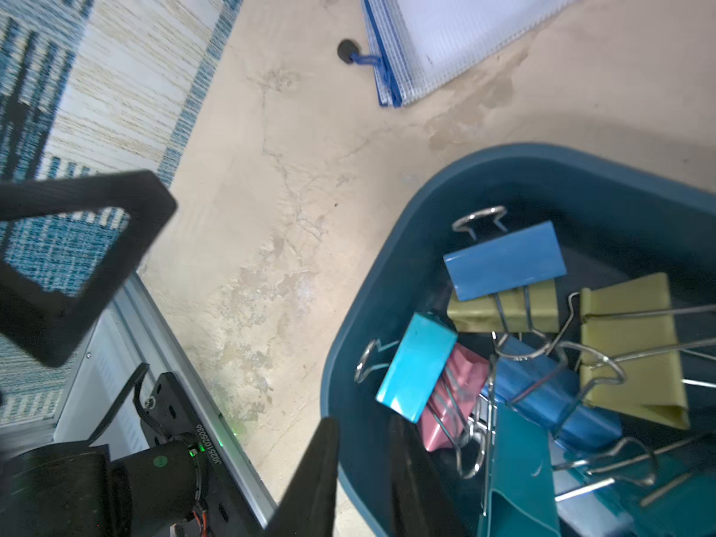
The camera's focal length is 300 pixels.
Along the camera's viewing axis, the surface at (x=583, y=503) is 13.8 cm out.
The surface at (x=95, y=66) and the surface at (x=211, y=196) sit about 19.1 cm from each other.
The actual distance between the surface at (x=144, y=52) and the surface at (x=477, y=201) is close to 43.8 cm.
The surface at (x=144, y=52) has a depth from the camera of 36.6 cm.
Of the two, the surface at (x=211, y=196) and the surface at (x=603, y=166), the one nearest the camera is the surface at (x=603, y=166).
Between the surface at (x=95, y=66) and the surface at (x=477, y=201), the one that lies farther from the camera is the surface at (x=95, y=66).
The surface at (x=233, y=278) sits 30.4 cm from the camera.
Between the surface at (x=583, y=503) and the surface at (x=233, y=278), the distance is 29.7 cm.
